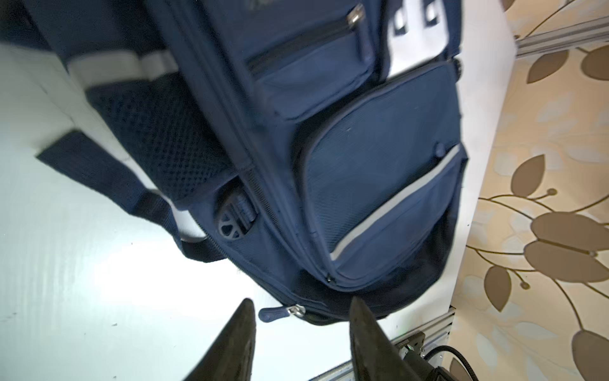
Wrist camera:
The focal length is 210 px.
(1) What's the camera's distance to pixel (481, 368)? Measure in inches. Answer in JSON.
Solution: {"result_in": 23.2}
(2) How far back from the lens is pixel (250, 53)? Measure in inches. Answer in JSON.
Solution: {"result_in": 4.7}
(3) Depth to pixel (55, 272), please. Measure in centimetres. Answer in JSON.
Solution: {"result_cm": 14.2}
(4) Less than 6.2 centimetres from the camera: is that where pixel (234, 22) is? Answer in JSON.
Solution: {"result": false}
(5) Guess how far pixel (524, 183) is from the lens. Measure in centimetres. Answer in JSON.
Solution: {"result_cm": 56.6}
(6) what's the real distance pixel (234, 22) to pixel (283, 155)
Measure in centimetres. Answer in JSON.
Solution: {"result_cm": 7.9}
